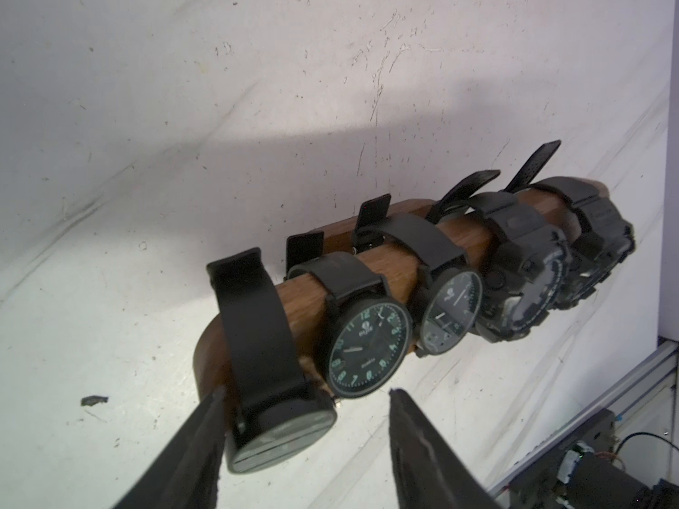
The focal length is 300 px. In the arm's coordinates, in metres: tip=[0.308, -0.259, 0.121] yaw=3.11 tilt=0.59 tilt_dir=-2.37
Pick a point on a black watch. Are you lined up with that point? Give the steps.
Black watch: at (286, 412)
Going straight down, the gripper lands at: (311, 406)
Offset right in the image ≈ -0.010 m
Offset up in the image ≈ 0.004 m
Image right, in the arm's axes = (cos(yaw), sin(yaw)) = (cos(3.11), sin(3.11)) = (-1.000, 0.032)
Image up, in the arm's axes = (-sin(yaw), cos(yaw)) = (-0.032, -1.000)
Move = offset right × image right + offset up × image up = -0.010 × (-1.000, 0.032) + 0.004 × (-0.032, -1.000) = (0.010, -0.004) m
New position = tip + move = (0.308, -0.259) + (0.010, -0.004) = (0.318, -0.263) m
Distance to move = √(0.010² + (-0.004)²) = 0.011 m
Lined up (within 0.02 m)? 0.011 < 0.02, so yes
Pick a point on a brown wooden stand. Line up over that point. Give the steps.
Brown wooden stand: at (388, 259)
Going straight down, the gripper lands at: (311, 406)
Offset right in the image ≈ 0.041 m
Offset up in the image ≈ 0.038 m
Image right, in the arm's axes = (cos(yaw), sin(yaw)) = (cos(3.11), sin(3.11)) = (-1.000, 0.032)
Image up, in the arm's axes = (-sin(yaw), cos(yaw)) = (-0.032, -1.000)
Move = offset right × image right + offset up × image up = 0.041 × (-1.000, 0.032) + 0.038 × (-0.032, -1.000) = (-0.042, -0.037) m
New position = tip + move = (0.308, -0.259) + (-0.042, -0.037) = (0.266, -0.296) m
Distance to move = √((-0.042)² + (-0.037)²) = 0.056 m
Lined up before moving (within 0.02 m)? 0.056 ≥ 0.02, so no
